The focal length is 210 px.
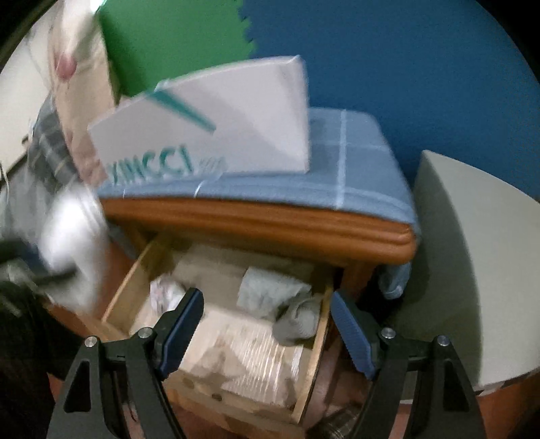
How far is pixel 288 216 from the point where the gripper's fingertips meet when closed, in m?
0.059

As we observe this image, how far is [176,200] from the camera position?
0.637ft

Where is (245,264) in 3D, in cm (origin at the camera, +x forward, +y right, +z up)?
(39.7, -3.9, -6.1)

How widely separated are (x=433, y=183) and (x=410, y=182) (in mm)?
255

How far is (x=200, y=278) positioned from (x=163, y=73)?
68.9 centimetres

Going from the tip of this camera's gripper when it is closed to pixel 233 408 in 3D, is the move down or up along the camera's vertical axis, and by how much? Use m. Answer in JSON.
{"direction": "down", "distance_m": 0.162}

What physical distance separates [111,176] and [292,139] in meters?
0.261

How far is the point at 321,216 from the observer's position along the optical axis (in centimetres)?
15.0

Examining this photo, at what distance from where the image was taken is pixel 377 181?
166 mm

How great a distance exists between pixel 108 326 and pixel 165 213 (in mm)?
256

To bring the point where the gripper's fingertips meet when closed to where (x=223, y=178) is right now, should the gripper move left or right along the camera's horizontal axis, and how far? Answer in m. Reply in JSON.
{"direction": "left", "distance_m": 0.043}

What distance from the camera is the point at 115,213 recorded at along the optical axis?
0.767 feet

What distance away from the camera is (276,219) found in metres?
0.159

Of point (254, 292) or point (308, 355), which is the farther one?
point (254, 292)

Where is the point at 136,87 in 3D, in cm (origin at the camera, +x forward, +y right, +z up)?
(55.9, -52.0, 58.3)

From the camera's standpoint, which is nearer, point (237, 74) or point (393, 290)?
point (237, 74)

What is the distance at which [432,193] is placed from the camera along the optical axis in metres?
0.250

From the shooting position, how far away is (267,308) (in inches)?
12.10

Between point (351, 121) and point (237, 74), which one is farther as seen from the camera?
point (351, 121)

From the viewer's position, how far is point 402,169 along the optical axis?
0.446m

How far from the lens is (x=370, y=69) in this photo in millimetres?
308

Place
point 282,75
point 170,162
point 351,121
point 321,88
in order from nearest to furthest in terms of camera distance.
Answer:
point 282,75, point 170,162, point 351,121, point 321,88

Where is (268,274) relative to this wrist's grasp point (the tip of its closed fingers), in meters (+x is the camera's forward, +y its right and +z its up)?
(0.197, 0.004, -0.031)

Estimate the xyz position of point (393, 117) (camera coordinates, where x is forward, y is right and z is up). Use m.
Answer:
(0.367, 0.303, 0.273)

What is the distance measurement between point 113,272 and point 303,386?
3.213 feet

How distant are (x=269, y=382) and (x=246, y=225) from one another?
23.6 centimetres

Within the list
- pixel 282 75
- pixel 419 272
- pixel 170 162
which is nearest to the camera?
pixel 282 75
